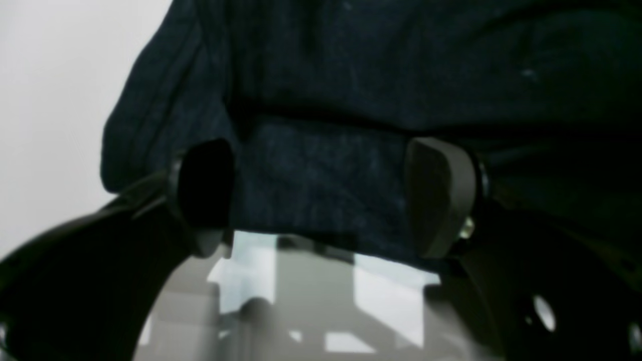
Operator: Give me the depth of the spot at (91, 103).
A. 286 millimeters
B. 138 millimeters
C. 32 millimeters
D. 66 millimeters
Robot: B. 138 millimeters
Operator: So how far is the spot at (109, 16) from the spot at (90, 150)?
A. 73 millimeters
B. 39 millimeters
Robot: A. 73 millimeters
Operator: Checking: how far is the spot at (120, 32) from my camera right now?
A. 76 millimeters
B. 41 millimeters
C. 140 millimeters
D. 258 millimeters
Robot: C. 140 millimeters
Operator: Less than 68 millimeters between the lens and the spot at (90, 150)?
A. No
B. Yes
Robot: A. No
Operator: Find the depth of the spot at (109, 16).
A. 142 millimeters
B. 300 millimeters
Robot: A. 142 millimeters
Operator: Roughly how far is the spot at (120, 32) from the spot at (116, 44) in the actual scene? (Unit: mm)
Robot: 6 millimeters
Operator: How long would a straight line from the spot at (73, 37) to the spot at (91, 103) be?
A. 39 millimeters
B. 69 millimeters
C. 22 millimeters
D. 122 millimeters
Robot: A. 39 millimeters
